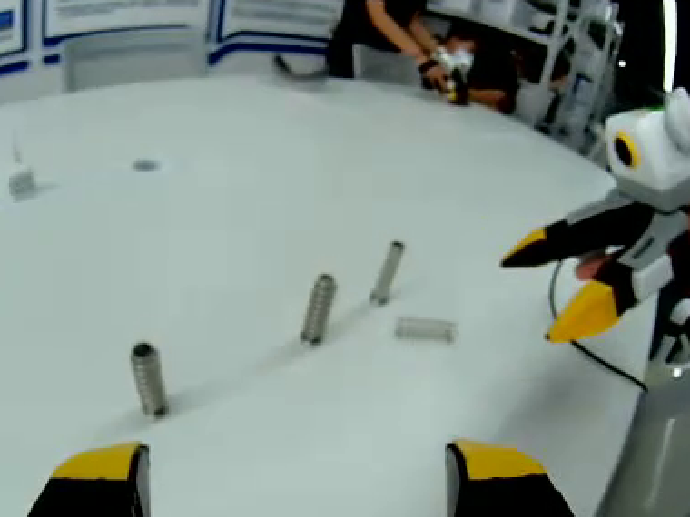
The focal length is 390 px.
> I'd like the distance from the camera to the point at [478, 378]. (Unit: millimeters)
about 285 mm
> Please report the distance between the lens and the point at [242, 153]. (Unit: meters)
about 0.537 m
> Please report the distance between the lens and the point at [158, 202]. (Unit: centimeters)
about 38.6 cm
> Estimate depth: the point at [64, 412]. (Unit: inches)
about 6.9 in
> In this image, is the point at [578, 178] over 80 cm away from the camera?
yes
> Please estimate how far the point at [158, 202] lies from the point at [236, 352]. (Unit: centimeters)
about 22.5 cm
